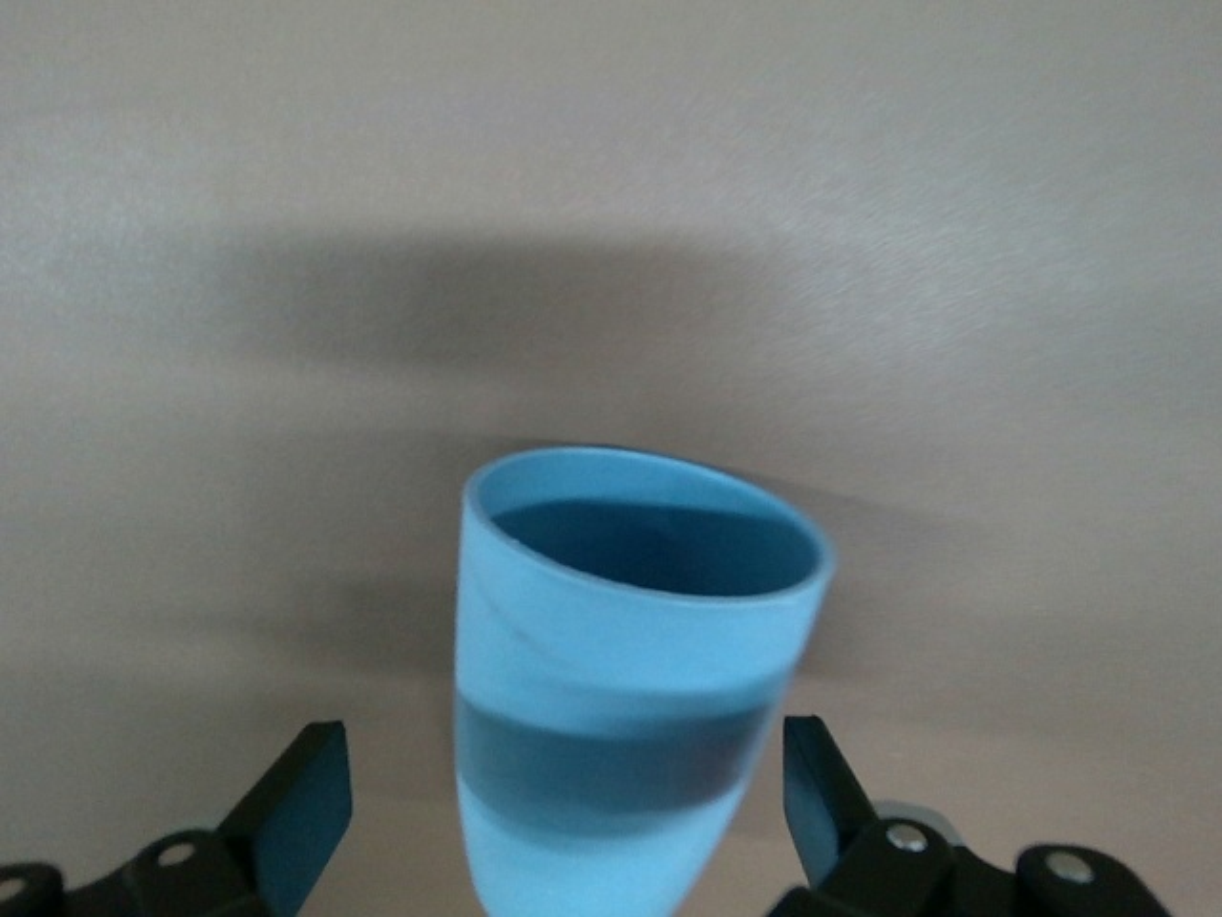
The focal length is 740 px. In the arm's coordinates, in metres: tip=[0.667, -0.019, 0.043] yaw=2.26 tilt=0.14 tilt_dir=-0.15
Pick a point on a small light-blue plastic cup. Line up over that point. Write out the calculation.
Small light-blue plastic cup: pixel (562, 746)
Where the gripper would land: (566, 730)
Error right in the image ≈ 0.004 m
Error up in the image ≈ 0.012 m, after correcting for the viewing angle (in raw pixels, the point is below the landing spot)
Image right, in the arm's axes = (cos(yaw), sin(yaw)) = (cos(2.26), sin(2.26)) = (-0.636, 0.772)
Image up, in the arm's axes = (-sin(yaw), cos(yaw)) = (-0.772, -0.636)
Move = error right × image right + error up × image up = 0.004 × (-0.636, 0.772) + 0.012 × (-0.772, -0.636) = (-0.012, -0.005) m
New position = tip + move = (0.667, -0.019) + (-0.012, -0.005) = (0.655, -0.024) m
Distance to move = √((-0.012)² + (-0.005)²) = 0.013 m
Lined up before moving (within 0.02 m)? 0.013 < 0.02, so yes
